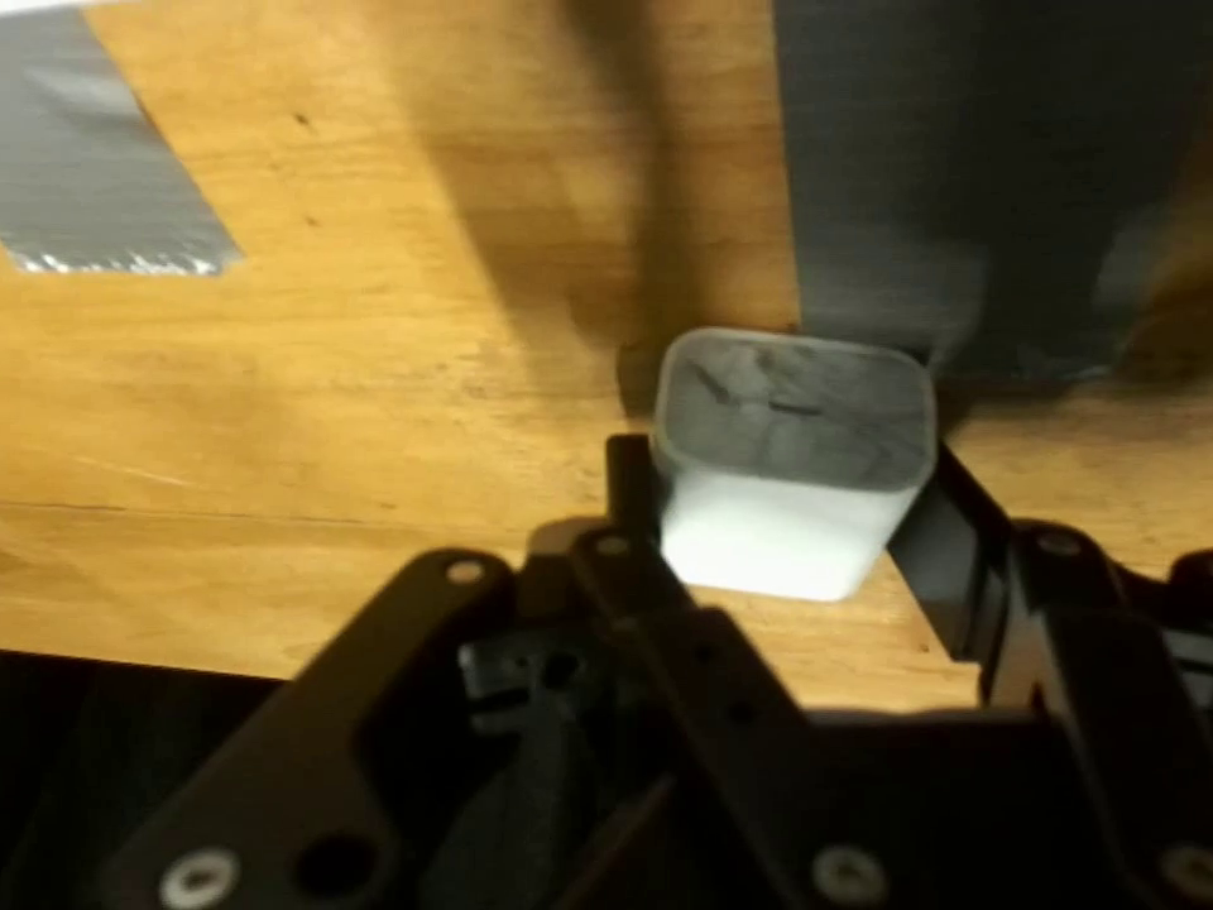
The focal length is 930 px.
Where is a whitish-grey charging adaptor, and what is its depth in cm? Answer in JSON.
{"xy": [772, 539], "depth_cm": 15.1}
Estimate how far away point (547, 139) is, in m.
0.125
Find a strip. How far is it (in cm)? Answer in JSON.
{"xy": [51, 135], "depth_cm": 14.0}
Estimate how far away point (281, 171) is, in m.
0.138
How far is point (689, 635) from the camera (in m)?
0.095
